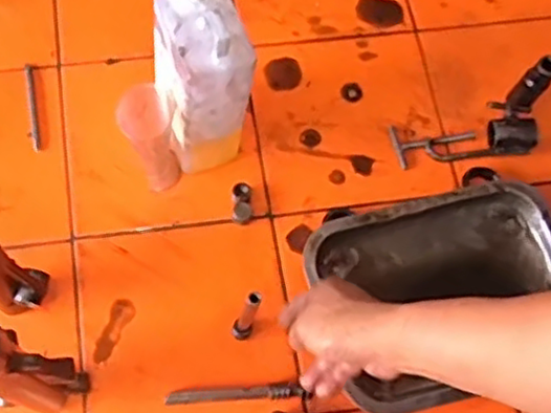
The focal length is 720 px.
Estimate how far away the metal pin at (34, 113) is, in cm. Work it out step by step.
Endpoints: (29, 64), (37, 151)
True size ≈ 9.2 cm
Apparent size = √((37 - 29)² + (151 - 64)²) = 87 px
Depth = focal length × true size / apparent size = 720 × 9.2 / 87 = 76.1 cm
